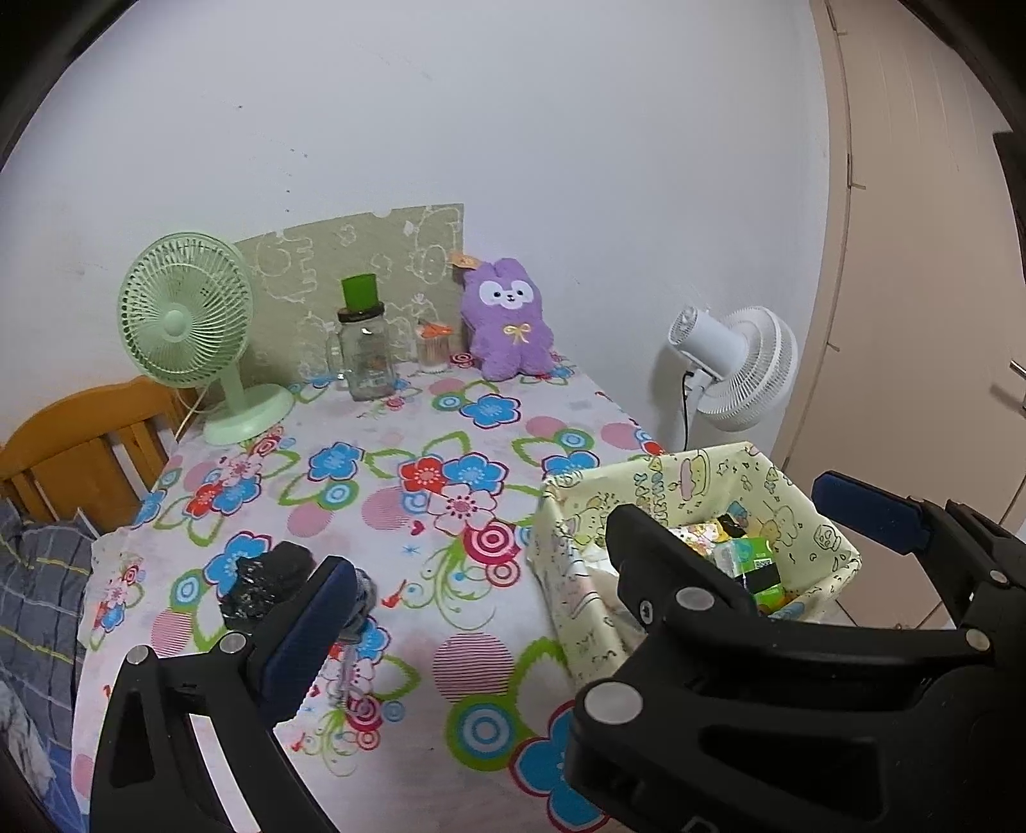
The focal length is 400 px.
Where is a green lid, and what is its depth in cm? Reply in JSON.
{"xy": [360, 291], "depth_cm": 49.2}
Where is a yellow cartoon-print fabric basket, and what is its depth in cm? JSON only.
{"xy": [648, 475], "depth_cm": 27.9}
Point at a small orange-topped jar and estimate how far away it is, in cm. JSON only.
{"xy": [433, 346], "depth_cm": 61.9}
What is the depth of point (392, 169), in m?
0.504
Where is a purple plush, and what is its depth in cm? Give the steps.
Pixel: (510, 321)
Edge pixels: (467, 327), (542, 315)
Span in pixels = √((542 - 467)² + (327 - 315)²) = 76 px
Actual span ≈ 12.3 cm
Distance = focal length · actual span / span in pixels = 400 · 12.3 / 76 = 64.7 cm
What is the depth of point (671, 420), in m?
1.007
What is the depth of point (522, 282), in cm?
62.2
